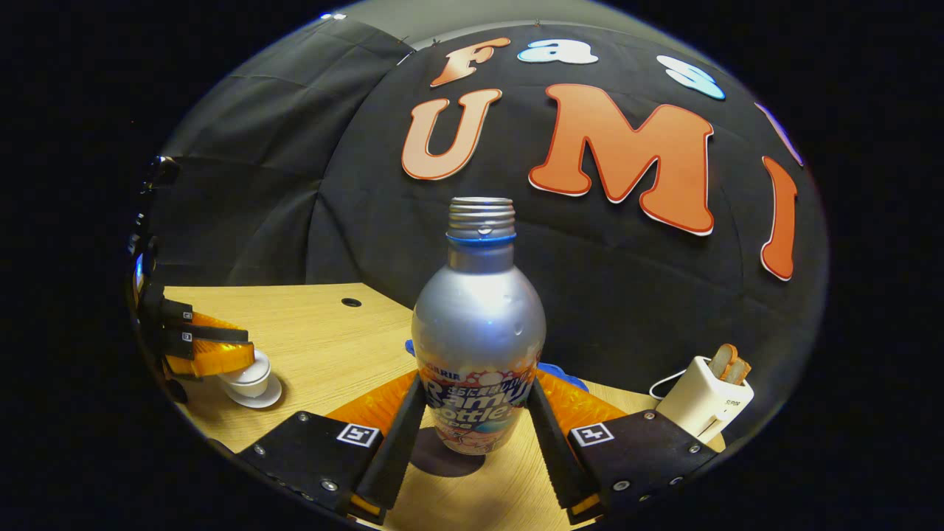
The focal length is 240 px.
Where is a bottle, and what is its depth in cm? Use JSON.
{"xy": [480, 329], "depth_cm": 8.1}
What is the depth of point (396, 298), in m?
0.654
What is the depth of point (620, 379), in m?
0.379
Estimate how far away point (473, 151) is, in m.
0.471
